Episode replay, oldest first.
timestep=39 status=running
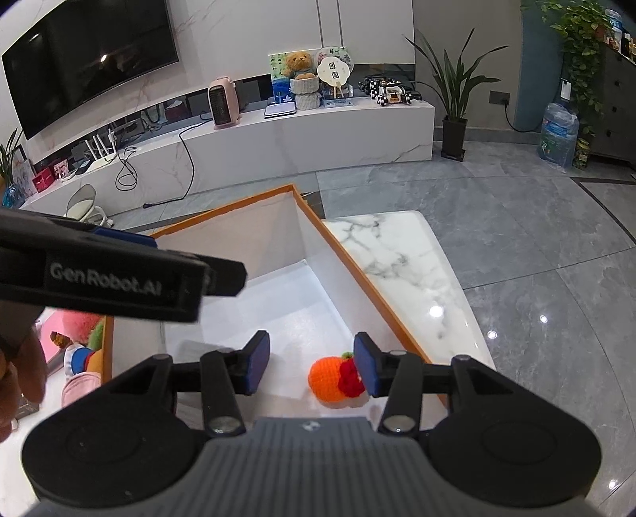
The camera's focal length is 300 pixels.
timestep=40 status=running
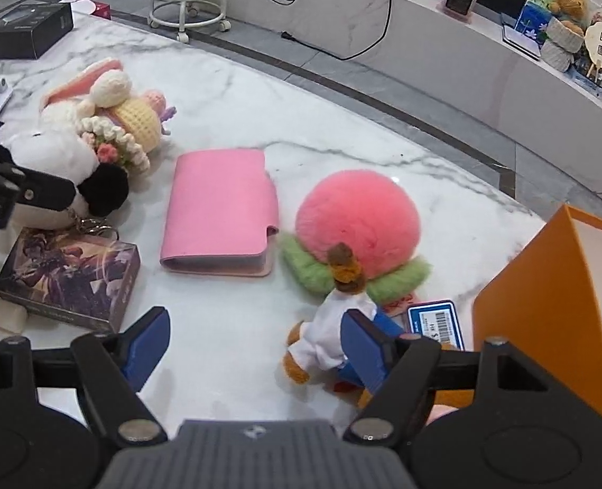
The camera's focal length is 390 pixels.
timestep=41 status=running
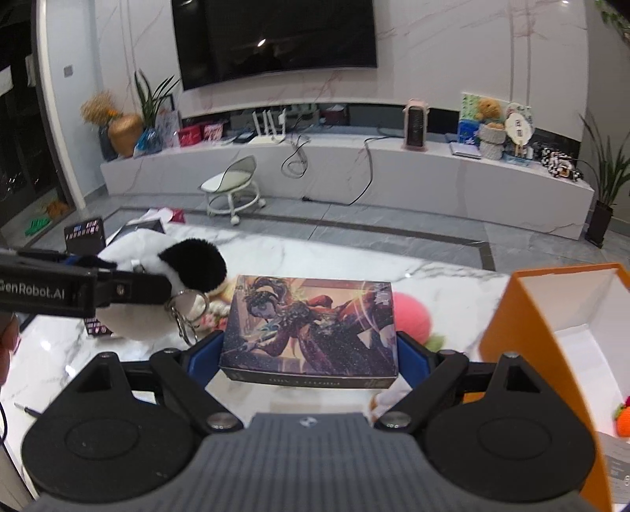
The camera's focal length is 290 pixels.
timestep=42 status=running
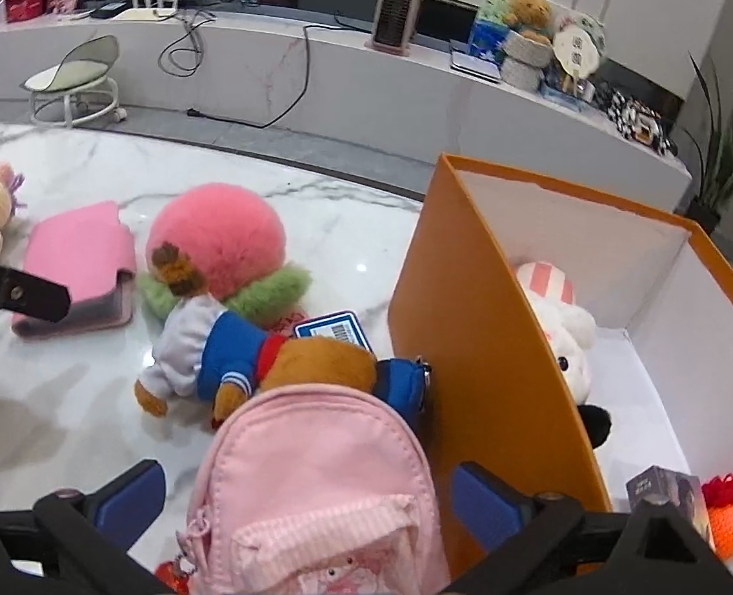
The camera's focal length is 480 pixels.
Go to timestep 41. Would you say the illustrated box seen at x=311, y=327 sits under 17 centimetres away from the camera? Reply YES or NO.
YES
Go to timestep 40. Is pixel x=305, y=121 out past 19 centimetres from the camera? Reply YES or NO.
YES
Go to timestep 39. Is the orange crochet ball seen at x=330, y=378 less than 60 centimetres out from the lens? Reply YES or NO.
YES
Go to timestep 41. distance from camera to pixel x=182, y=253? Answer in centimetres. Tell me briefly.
From where the picture was taken, pixel x=182, y=253 is about 17.2 centimetres away.
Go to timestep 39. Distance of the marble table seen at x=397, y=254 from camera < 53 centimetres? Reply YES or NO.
YES
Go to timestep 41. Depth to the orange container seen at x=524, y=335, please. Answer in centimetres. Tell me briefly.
In camera coordinates, the orange container seen at x=524, y=335 has a depth of 21.0 centimetres.
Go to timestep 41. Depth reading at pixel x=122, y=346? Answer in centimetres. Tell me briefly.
The range from the camera to pixel x=122, y=346 is 34.5 centimetres.
